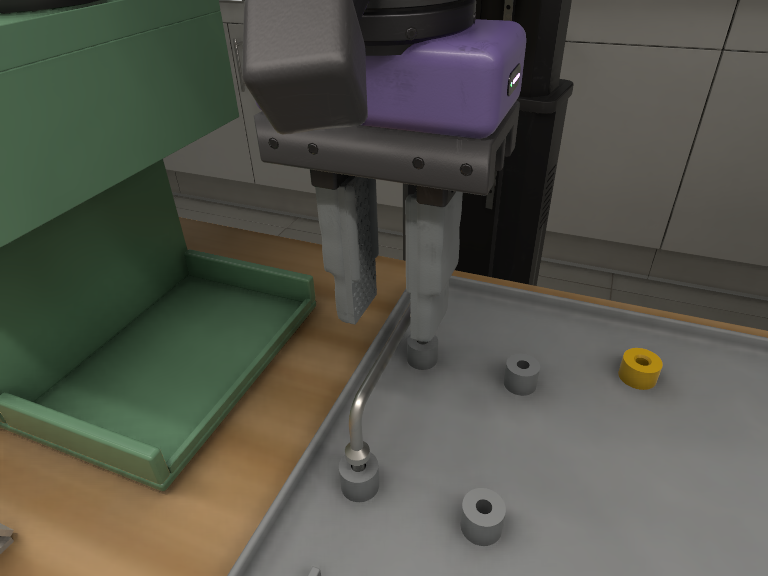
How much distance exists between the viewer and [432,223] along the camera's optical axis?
22.1 centimetres

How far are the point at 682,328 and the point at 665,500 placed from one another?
0.446 feet

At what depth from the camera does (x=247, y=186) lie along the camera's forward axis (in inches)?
88.20

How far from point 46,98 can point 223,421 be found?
19.0 centimetres

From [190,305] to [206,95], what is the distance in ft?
0.523

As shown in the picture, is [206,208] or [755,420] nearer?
[755,420]

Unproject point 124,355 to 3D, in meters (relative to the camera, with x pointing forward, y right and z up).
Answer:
(0.361, -0.171, -0.044)

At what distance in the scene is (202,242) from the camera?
0.494 m

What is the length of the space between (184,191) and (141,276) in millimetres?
2160

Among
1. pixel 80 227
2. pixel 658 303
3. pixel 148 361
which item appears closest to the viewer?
pixel 80 227

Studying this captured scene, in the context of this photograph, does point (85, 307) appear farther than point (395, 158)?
Yes

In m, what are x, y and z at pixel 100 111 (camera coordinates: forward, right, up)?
(0.248, -0.128, 0.080)

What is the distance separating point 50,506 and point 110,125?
19.4 cm

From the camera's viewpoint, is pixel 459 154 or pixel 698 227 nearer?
pixel 459 154

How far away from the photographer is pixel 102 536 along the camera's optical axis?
26.7cm

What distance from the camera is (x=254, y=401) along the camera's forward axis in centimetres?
33.6

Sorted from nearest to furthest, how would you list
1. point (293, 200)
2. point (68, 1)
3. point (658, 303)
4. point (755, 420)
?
point (68, 1) < point (755, 420) < point (658, 303) < point (293, 200)

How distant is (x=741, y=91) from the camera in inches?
54.24

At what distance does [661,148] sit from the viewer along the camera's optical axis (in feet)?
4.985

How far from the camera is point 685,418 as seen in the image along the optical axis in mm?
311

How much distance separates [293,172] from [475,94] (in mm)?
1929

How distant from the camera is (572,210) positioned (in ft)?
5.621

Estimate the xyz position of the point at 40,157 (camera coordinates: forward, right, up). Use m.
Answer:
(0.225, -0.141, 0.054)
